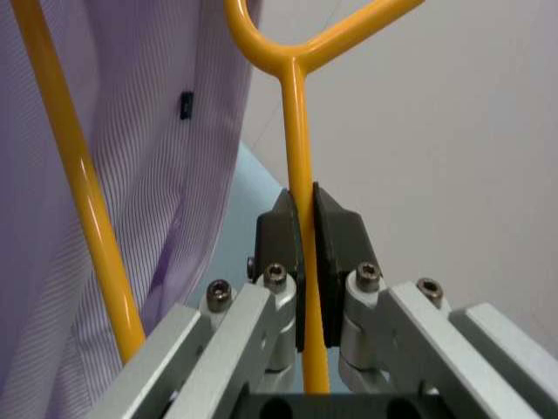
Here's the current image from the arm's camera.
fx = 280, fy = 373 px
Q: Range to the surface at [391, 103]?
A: 23.2 in
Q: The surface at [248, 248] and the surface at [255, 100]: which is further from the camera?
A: the surface at [255, 100]
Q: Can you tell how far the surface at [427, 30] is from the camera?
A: 22.1 in
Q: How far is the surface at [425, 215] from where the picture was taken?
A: 23.6 in
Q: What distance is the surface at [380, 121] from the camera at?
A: 23.5 in
